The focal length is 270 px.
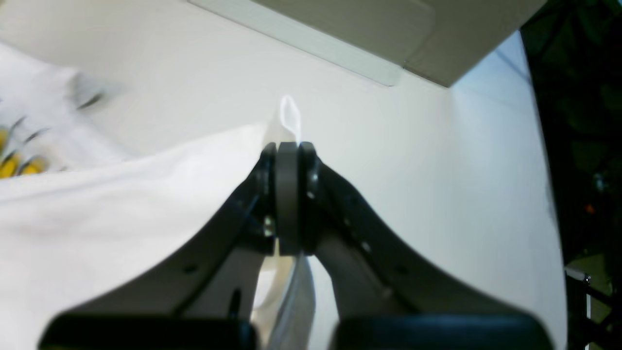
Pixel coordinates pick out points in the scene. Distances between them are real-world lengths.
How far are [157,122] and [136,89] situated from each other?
2.12 inches

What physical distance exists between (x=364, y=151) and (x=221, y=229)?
12.86 inches

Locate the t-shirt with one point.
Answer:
(121,194)

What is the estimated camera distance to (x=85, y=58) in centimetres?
31.4

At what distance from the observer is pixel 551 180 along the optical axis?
1.630ft

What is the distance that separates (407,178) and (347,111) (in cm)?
13.3

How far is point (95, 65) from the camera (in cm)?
31.3

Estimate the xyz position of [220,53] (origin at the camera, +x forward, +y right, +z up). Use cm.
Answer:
(36.8, -12.6, 16.9)

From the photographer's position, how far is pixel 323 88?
1.312 feet

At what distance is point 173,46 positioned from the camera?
35.1 cm

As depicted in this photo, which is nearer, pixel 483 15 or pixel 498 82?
pixel 483 15

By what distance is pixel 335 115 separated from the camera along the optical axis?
0.387 meters

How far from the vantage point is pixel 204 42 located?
36.8 centimetres

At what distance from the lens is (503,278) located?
37.1cm

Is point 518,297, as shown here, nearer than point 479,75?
Yes

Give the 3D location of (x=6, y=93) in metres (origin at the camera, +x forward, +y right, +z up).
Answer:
(0.266, -0.313, 0.084)
